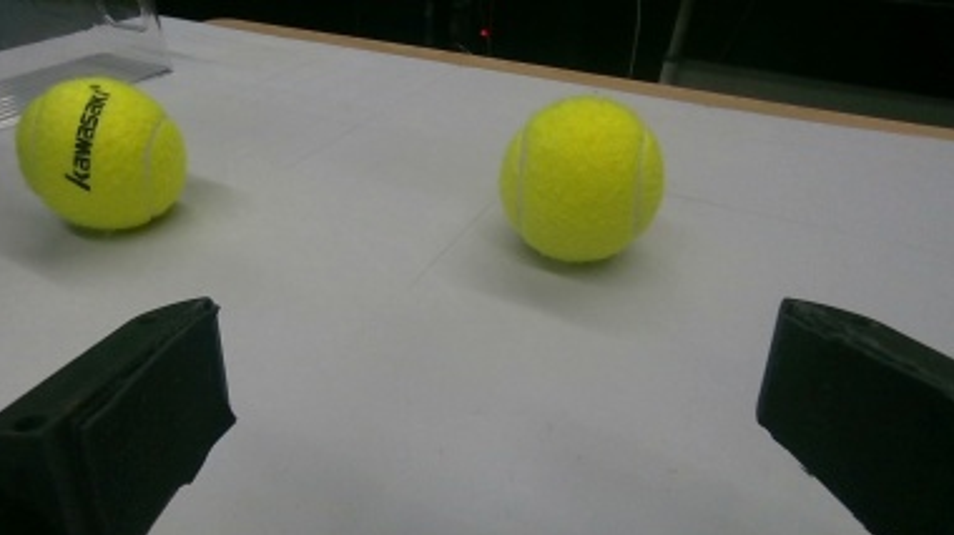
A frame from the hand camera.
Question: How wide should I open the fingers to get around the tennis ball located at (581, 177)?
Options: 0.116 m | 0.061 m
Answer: 0.061 m

